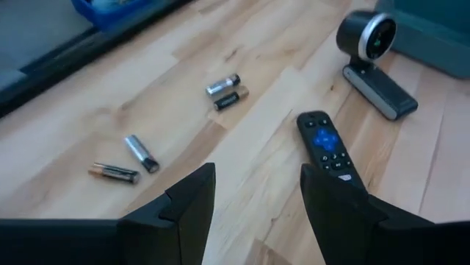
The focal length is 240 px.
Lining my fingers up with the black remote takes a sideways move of 89 mm to the right.
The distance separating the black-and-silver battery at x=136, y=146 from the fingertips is 193 mm.
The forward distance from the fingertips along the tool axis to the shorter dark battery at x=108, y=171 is 117 mm.
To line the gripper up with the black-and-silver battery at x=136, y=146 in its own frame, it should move 121 mm to the left and 45 mm down.
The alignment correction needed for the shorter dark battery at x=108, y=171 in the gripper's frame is 142 mm to the left and 62 mm down.
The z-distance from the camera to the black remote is 254 mm.
